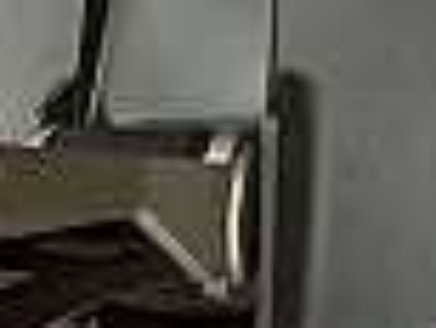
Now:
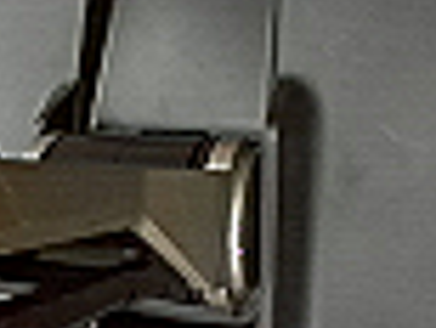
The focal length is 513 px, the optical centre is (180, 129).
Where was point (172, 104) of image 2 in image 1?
[175, 99]
